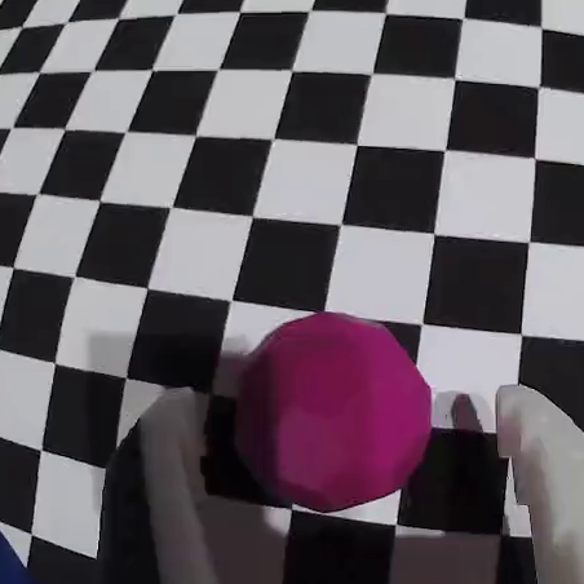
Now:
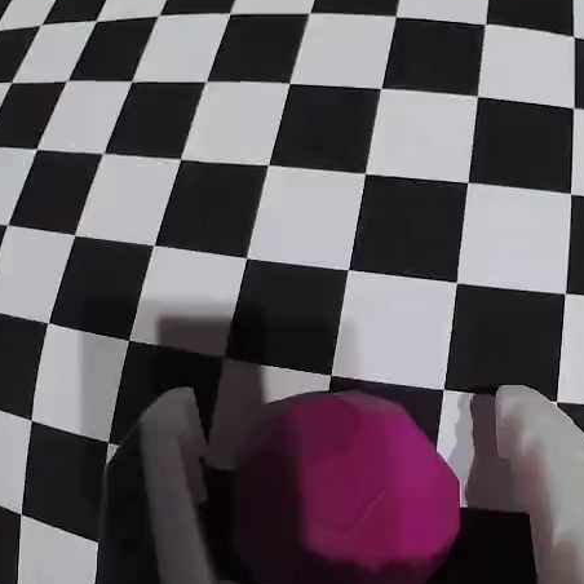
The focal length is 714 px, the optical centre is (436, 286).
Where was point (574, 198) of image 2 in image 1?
[537, 162]
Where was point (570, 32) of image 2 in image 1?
[538, 25]
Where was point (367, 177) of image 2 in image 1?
[359, 148]
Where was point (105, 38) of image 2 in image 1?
[126, 33]
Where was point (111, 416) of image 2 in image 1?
[130, 354]
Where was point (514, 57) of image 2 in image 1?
[489, 46]
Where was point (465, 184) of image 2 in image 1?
[442, 152]
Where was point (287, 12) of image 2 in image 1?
[290, 10]
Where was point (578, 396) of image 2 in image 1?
[541, 330]
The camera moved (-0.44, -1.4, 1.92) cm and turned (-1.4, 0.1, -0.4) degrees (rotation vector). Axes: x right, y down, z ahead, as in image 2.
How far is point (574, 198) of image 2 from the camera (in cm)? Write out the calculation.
Match in image 1: (537, 162)
Lens distortion: small
Without the rotation = (537, 162) rotated by (1.4, -0.1, 0.4) degrees = (537, 145)
Shift in y = 145 - 198 = -53 px
Pixels from centre = 145 - 286 = -141 px
Depth = (focal length × move down - pixels from centre × move ahead) / shift = (714 × (-1.4) - (-141) × 1.92) / (-53) = (-999.6 - (-270.72)) / (-53) = -728.88 / (-53) = 13.8 cm
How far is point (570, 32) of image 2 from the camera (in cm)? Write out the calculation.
Match in image 1: (538, 25)
Lens distortion: too large to triangulate
Depth by eye ≈ 14.9 cm
